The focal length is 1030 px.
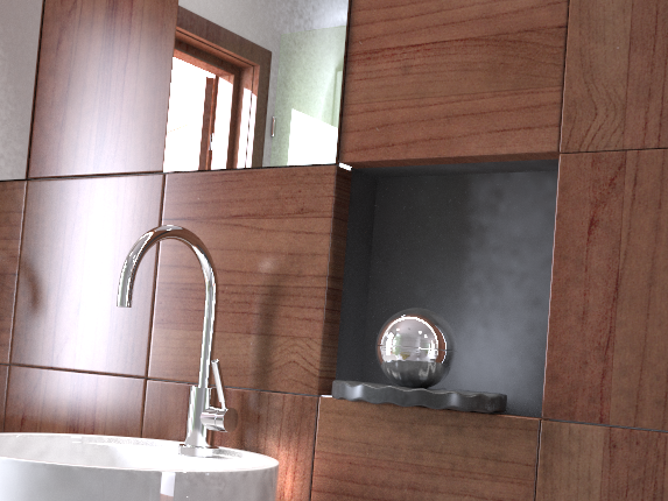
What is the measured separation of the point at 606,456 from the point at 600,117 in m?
0.39

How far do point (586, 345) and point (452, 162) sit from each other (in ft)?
1.02

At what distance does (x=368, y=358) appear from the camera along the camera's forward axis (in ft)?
4.89

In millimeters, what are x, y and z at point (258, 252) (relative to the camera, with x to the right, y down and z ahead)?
(-108, 3, 1478)

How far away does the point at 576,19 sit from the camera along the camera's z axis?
4.15ft

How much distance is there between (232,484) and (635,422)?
46 centimetres

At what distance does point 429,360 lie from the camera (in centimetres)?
126

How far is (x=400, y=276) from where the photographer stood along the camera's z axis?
1.48 metres

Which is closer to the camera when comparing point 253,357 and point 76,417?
point 253,357

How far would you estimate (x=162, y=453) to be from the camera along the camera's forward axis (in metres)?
1.42

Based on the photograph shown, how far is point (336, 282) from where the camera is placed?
56.2 inches

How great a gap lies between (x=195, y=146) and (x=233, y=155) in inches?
3.1

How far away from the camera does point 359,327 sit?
4.88ft

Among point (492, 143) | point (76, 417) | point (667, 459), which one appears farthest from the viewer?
point (76, 417)

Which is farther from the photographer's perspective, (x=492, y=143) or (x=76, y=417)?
(x=76, y=417)

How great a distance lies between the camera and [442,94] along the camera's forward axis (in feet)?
4.44

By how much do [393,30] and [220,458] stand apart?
0.62 m

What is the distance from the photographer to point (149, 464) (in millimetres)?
1430

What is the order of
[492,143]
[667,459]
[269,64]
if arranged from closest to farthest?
1. [667,459]
2. [492,143]
3. [269,64]

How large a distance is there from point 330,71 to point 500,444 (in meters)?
0.56

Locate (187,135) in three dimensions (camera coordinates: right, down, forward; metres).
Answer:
(-0.22, -0.17, 1.58)

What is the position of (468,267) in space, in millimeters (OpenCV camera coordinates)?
(184, 24, 1425)
